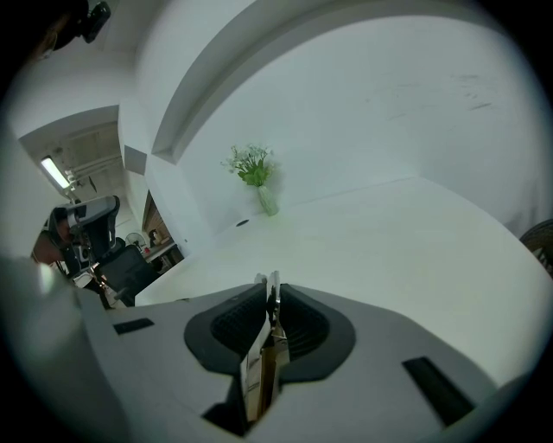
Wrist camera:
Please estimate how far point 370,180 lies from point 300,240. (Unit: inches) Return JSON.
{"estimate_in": 12.8}

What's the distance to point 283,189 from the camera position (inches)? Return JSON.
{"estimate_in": 21.3}

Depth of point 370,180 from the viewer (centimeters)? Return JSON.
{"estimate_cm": 36.8}

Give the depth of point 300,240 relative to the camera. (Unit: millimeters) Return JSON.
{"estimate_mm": 280}

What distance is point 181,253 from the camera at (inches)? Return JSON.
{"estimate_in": 46.4}

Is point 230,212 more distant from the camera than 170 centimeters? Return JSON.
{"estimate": false}

